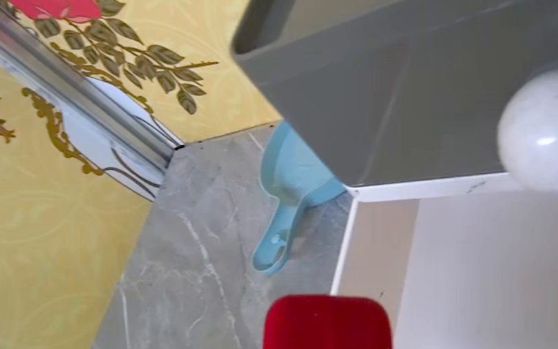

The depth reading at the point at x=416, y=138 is 15.6 cm.
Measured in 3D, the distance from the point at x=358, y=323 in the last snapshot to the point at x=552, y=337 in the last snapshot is 13.9 cm.
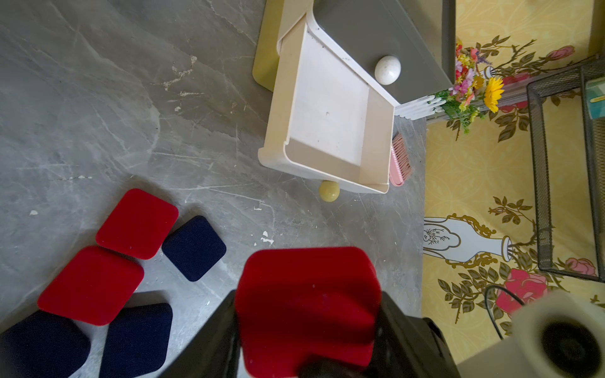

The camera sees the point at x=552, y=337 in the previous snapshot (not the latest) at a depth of 17.2 cm.
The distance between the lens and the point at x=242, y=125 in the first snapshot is 62.4 cm.
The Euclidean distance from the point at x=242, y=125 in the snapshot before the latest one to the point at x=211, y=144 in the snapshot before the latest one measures 4.6 cm.
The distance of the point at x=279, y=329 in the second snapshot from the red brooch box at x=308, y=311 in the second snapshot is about 1.3 cm.
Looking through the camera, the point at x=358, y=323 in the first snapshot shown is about 8.0 cm away.
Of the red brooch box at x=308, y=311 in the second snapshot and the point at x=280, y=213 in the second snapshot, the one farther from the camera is the point at x=280, y=213 in the second snapshot.
